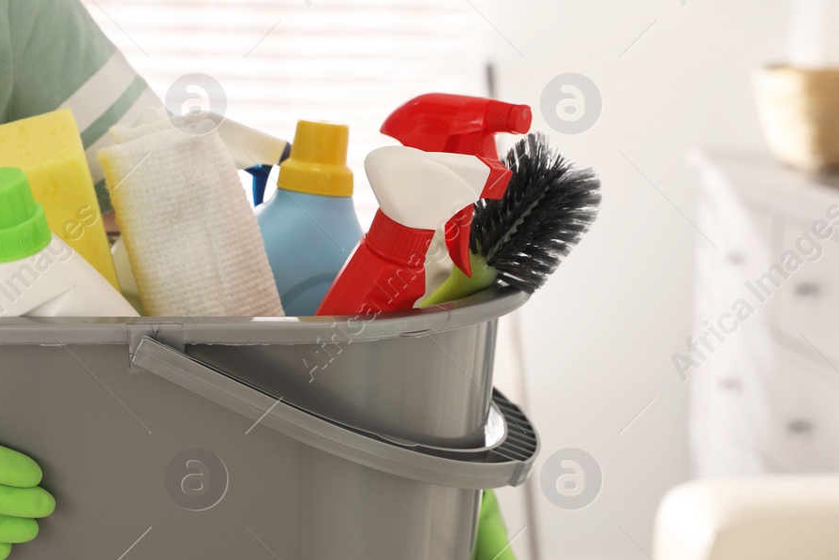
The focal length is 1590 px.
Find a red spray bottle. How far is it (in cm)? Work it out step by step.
Pixel: (424, 197)
Edge pixels: (354, 313), (482, 99)
Size in pixels = √((482 - 354)² + (313 - 99)²) = 249 px
True size ≈ 12.7 cm
Depth = focal length × true size / size in pixels = 1590 × 12.7 / 249 = 81.1 cm
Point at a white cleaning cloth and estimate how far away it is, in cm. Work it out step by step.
Pixel: (187, 220)
Edge pixels: (136, 119), (234, 315)
Size in pixels = √((234 - 136)² + (315 - 119)²) = 219 px
True size ≈ 11.5 cm
Depth = focal length × true size / size in pixels = 1590 × 11.5 / 219 = 83.5 cm
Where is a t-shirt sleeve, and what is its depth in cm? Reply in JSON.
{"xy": [66, 54], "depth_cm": 97.5}
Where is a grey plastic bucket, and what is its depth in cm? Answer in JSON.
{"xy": [216, 531], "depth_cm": 79.3}
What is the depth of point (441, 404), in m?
0.80
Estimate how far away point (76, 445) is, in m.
0.78
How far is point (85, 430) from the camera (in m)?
0.78
